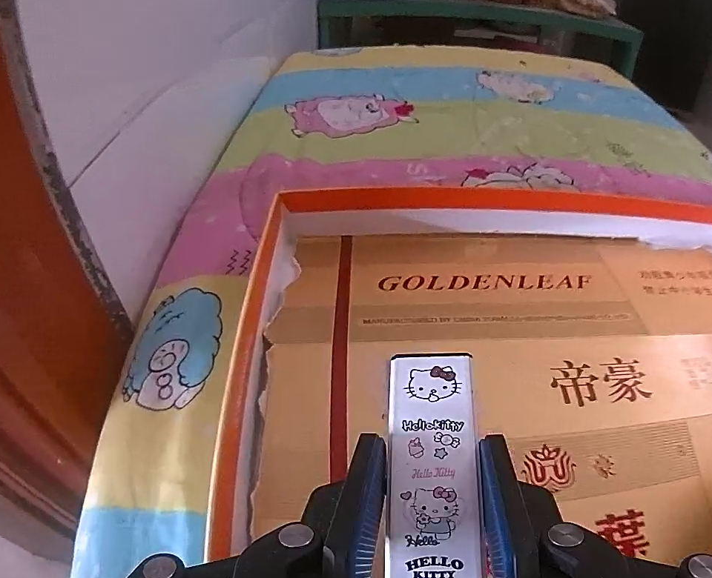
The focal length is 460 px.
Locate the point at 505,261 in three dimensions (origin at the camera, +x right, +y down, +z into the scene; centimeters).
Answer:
(8.1, -1.6, 24.0)

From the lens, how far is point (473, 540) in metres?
0.097

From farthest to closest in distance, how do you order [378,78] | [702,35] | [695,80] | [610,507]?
[695,80], [702,35], [378,78], [610,507]

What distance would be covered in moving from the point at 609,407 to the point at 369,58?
1.754ft

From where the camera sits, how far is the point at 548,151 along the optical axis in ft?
1.134

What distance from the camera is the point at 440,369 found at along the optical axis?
0.130 m

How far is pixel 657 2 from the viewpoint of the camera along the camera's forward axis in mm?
1450

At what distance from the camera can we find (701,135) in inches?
65.76

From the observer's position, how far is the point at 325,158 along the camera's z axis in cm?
34.1

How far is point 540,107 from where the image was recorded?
1.384 feet

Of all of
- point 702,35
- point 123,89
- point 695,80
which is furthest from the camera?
point 695,80

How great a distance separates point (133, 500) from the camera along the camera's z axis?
0.519ft

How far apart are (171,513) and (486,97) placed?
1.491ft

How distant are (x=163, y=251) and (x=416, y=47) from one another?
1.597 feet

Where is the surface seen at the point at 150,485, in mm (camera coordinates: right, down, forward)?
(-88, 77, 163)

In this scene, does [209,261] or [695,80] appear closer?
[209,261]

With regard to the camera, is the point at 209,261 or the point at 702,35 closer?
the point at 209,261

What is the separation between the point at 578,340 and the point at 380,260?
0.365ft

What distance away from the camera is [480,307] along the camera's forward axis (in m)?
0.216

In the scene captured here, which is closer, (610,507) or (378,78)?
(610,507)

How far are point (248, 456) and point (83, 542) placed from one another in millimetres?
89

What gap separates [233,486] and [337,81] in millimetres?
454

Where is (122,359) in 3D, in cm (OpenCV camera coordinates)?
(-13.9, 3.7, 24.1)
